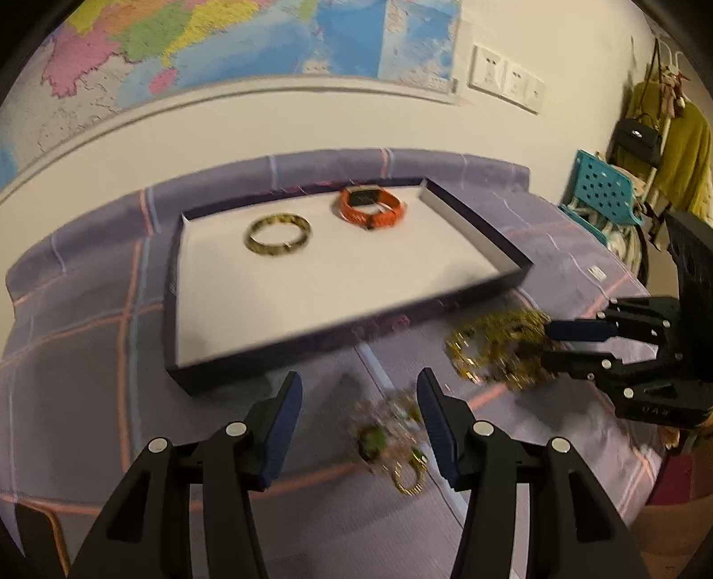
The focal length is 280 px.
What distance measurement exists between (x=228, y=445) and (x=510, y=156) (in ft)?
2.243

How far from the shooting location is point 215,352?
0.160 metres

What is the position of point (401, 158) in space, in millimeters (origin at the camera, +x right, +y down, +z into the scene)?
(69, -203, 388)

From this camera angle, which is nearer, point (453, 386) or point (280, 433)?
point (280, 433)

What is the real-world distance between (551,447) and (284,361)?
0.141 m

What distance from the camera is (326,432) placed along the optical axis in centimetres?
13.5

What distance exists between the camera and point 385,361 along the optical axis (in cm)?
17.3

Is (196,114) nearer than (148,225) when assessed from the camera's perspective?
Yes

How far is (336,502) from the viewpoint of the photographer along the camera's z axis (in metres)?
0.106

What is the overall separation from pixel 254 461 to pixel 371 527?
0.275 feet

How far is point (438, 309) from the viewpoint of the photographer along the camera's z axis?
19.1cm

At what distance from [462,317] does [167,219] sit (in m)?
0.349

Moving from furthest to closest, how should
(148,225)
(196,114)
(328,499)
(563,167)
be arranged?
(563,167)
(148,225)
(196,114)
(328,499)

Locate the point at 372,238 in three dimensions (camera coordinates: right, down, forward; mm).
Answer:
(16, -50, 267)

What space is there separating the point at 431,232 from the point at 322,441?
236 mm

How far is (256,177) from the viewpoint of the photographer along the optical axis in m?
0.313

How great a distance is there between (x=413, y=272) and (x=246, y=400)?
169mm

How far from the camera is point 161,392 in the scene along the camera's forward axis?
0.134m

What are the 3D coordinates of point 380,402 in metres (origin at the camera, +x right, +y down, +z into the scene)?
(0.014, 0.066, 0.151)

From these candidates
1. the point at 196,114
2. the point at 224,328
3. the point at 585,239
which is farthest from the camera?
the point at 585,239

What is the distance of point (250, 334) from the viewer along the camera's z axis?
17.4cm

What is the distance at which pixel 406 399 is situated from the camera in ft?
0.495

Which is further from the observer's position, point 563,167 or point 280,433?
point 563,167
